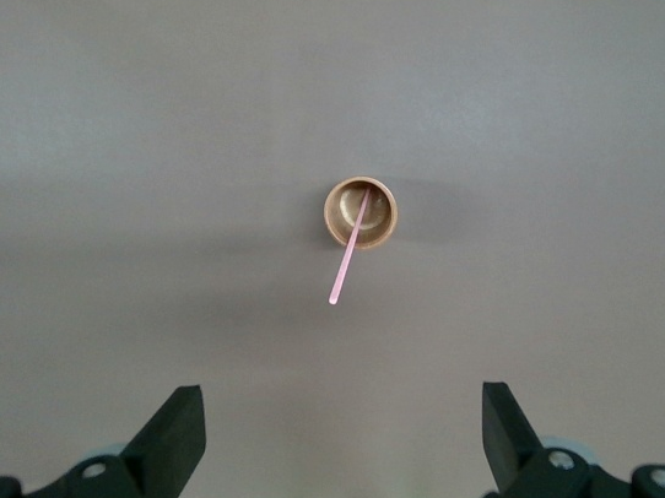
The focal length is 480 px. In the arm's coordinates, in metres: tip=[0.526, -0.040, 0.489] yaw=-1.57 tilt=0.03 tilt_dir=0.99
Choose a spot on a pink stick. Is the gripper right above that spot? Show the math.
Pink stick: at (351, 242)
Spot straight below the gripper: (372, 233)
Gap right in the picture ≈ -0.025 m
Gap up in the picture ≈ -0.006 m
Picture right, in the arm's axes = (cos(yaw), sin(yaw)) = (cos(-1.57), sin(-1.57)) = (0.001, -1.000)
Picture up, in the arm's axes = (-sin(yaw), cos(yaw)) = (1.000, 0.001)
Move = gap right × picture right + gap up × picture up = -0.025 × (0.001, -1.000) + (-0.006) × (1.000, 0.001) = (-0.006, 0.025) m
Goal = tip + move = (0.526, -0.040) + (-0.006, 0.025) = (0.520, -0.015) m
Length of the move = √((-0.006)² + 0.025²) = 0.026 m
Lined up (within 0.02 m)? 0.026 ≥ 0.02, so no
